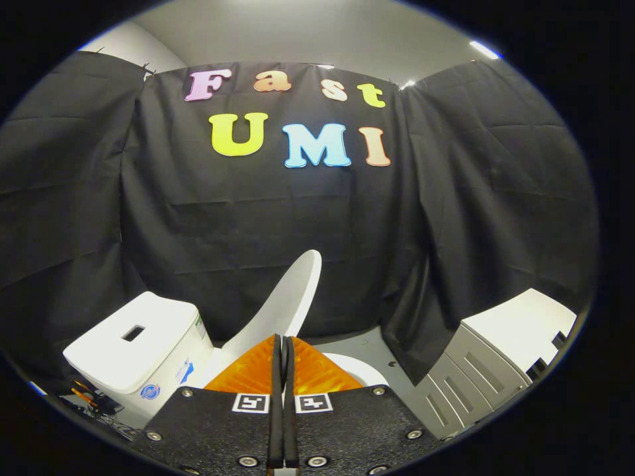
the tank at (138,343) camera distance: 24.8 cm
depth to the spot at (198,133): 92.1 cm
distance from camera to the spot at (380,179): 122.6 cm
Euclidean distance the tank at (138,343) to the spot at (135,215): 87.2 cm
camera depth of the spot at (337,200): 116.2 cm
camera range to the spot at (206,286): 100.1 cm
